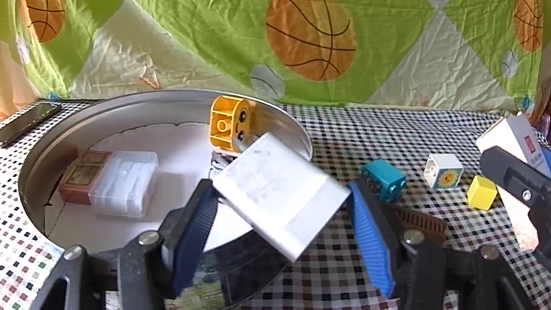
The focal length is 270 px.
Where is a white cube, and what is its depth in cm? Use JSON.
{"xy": [445, 170], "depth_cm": 27.2}
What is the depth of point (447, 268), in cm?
6.4
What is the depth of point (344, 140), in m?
0.388
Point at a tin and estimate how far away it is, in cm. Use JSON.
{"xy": [65, 149], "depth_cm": 22.9}
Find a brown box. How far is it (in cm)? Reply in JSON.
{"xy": [82, 178], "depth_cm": 20.9}
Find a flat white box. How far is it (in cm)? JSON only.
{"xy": [283, 194], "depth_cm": 10.6}
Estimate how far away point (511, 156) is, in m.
0.104
